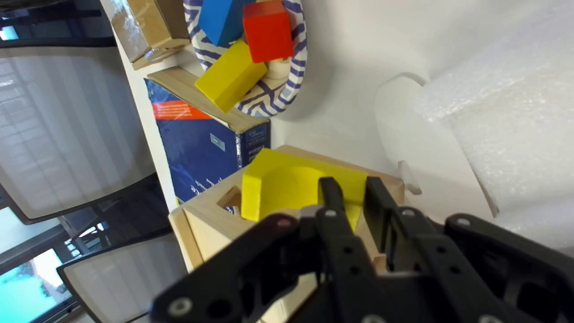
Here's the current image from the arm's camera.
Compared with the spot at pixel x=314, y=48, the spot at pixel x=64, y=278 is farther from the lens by 32.9 inches.
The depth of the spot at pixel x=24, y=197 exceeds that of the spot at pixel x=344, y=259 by 30.8 inches.
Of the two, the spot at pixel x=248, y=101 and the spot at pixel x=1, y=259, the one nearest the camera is the spot at pixel x=248, y=101.
